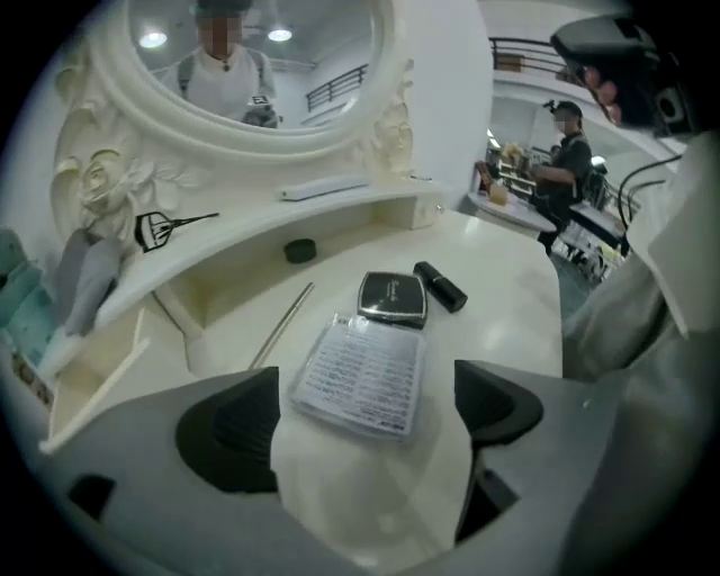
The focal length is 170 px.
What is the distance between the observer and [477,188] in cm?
102.9

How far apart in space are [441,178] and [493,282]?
0.58 m

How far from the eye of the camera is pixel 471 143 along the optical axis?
71.3 cm

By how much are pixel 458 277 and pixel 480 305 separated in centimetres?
5.5

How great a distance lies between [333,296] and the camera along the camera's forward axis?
0.19 metres

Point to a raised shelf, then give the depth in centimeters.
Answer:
[339, 215], 32.2 centimeters

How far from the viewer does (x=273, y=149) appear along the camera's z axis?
6.94 inches

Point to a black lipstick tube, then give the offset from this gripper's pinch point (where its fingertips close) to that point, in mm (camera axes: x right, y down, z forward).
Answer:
[441,287], offset (74, -52, 62)

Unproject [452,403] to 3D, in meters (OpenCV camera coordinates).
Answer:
(0.064, 0.085, 0.100)

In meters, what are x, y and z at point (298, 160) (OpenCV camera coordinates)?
(-0.098, -0.187, 0.211)

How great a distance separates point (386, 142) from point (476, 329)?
1.302 ft

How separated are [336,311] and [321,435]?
0.364 feet

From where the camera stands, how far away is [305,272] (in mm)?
225

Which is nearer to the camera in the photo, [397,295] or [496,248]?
[397,295]

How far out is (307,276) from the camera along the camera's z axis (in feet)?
0.72

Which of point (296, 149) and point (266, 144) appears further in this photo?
point (296, 149)

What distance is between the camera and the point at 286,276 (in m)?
0.22

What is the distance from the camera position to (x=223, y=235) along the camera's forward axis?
111 millimetres

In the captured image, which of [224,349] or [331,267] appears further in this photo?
[331,267]

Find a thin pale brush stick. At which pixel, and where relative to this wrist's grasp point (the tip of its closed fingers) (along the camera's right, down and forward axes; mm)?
(282, 325), offset (-88, -14, 45)

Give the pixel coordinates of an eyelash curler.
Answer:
(170, 228)

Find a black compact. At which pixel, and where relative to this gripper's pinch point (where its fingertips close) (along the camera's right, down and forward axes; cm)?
(393, 298), offset (1.9, -4.1, 4.7)

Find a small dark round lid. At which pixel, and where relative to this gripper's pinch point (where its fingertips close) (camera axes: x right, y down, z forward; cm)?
[300, 251], offset (-10.1, -10.4, 12.9)
